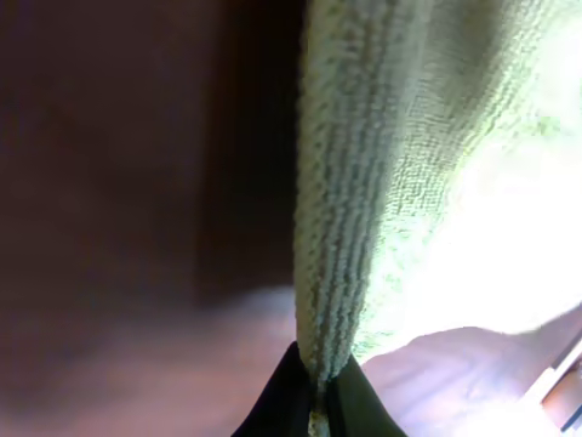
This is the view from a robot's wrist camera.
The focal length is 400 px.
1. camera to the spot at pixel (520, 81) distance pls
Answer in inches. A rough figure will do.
It's about 4 inches away.
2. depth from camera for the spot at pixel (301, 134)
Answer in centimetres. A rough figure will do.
That's 8 centimetres.
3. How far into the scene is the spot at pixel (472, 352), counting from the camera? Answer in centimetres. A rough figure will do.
Maybe 27 centimetres.
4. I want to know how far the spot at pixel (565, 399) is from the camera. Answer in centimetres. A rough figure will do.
Maybe 103 centimetres.
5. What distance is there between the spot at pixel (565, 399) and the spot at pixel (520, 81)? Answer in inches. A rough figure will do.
~50 inches
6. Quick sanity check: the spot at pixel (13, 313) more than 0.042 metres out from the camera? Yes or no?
yes
